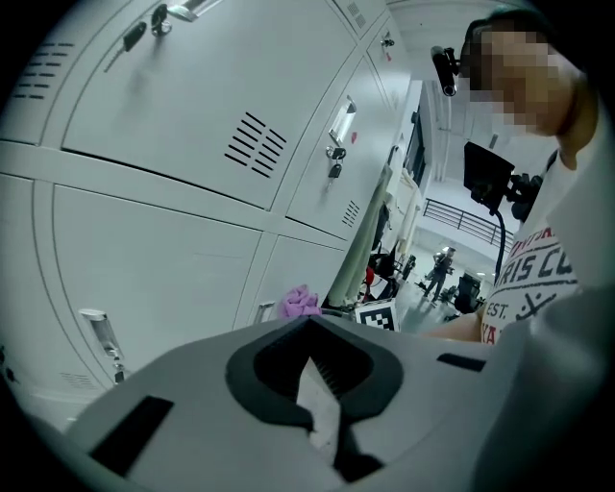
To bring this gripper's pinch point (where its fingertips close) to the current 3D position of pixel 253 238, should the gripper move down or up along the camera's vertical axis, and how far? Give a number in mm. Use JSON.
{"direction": "up", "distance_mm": 63}

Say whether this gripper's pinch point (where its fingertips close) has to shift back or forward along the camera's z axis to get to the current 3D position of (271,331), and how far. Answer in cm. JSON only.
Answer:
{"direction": "back", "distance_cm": 3.2}

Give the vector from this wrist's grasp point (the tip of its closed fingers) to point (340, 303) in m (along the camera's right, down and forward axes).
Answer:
(0.204, 0.332, 0.801)

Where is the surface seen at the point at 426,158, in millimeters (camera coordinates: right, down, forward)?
(4117, -3054, 3808)

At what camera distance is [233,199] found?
0.164m

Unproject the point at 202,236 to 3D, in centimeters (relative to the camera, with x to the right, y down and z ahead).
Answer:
(-12.8, -1.0, 15.2)

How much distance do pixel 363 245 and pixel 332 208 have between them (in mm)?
632

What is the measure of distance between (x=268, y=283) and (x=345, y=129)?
0.341 m

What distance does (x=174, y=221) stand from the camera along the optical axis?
123mm

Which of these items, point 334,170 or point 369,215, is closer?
point 334,170

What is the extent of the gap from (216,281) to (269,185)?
0.512 ft

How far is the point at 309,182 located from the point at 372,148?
249 millimetres

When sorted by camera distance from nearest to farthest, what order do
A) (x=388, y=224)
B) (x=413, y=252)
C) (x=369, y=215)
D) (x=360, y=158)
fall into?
1. (x=360, y=158)
2. (x=369, y=215)
3. (x=388, y=224)
4. (x=413, y=252)

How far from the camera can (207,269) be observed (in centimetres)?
17.1

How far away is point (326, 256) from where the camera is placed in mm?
377

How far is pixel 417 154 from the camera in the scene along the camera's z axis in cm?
341.8

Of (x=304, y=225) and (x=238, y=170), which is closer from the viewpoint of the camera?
(x=238, y=170)

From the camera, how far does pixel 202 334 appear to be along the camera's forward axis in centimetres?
19.5

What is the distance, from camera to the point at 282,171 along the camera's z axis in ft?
0.640

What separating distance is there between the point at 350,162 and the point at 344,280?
72.5 cm

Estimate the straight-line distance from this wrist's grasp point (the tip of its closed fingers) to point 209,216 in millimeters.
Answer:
157

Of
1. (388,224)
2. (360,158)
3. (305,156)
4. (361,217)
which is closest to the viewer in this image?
(305,156)

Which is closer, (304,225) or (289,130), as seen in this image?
(289,130)

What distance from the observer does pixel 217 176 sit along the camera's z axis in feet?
0.457

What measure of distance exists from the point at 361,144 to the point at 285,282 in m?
0.368

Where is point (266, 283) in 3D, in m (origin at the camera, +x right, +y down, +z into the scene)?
(-0.079, 0.074, 0.263)

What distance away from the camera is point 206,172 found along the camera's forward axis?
12.9 cm
